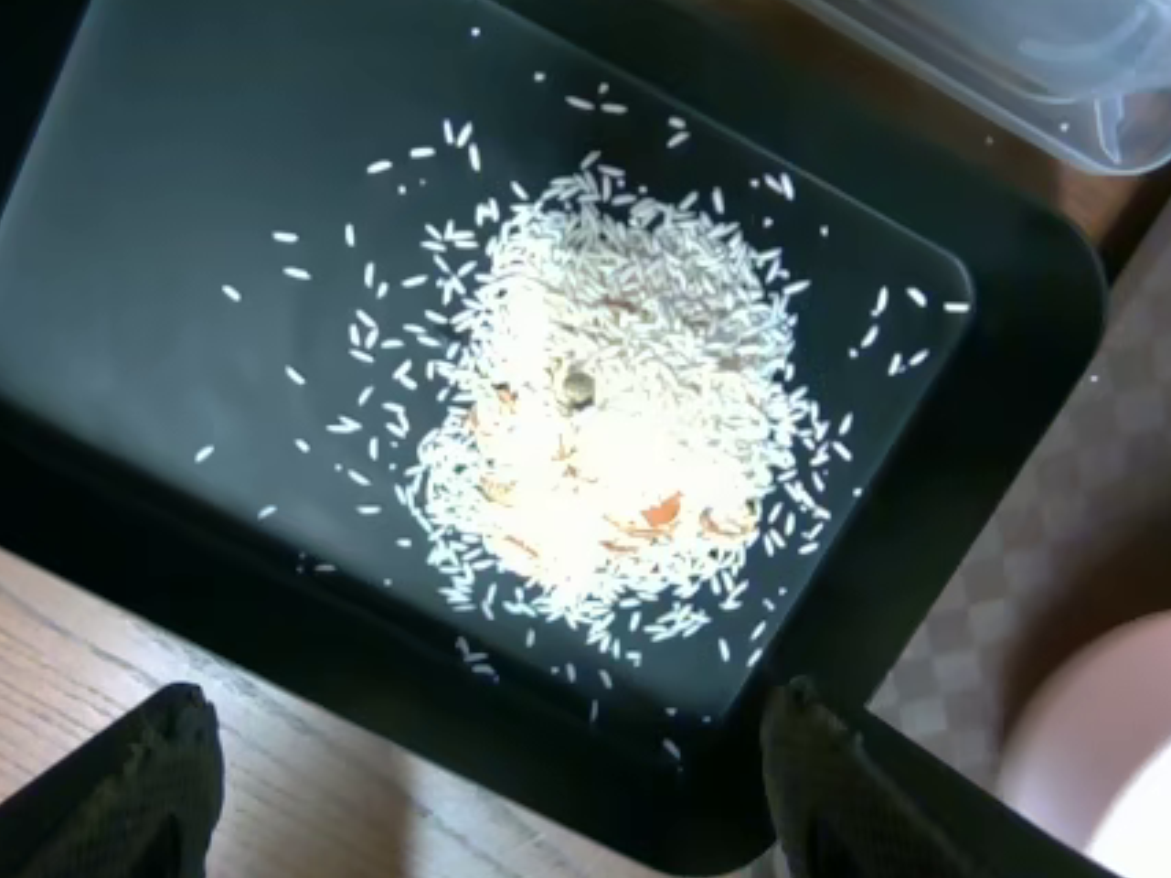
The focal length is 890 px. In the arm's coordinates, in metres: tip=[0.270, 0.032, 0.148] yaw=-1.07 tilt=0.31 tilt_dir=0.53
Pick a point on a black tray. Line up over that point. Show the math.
Black tray: at (133, 127)
Spot straight below the gripper: (484, 453)
Error right in the image ≈ -0.095 m
Error up in the image ≈ 0.087 m
Image right, in the arm's axes = (cos(yaw), sin(yaw)) = (cos(-1.07), sin(-1.07)) = (0.480, -0.877)
Image up, in the arm's axes = (-sin(yaw), cos(yaw)) = (0.877, 0.480)
Move = error right · image right + error up · image up = -0.095 · (0.480, -0.877) + 0.087 · (0.877, 0.480) = (0.031, 0.125) m
Goal = tip + move = (0.270, 0.032) + (0.031, 0.125) = (0.301, 0.157) m
Distance to move = √(0.031² + 0.125²) = 0.129 m
Lined up to begin with (within 0.02 m)? 0.129 ≥ 0.02, so no
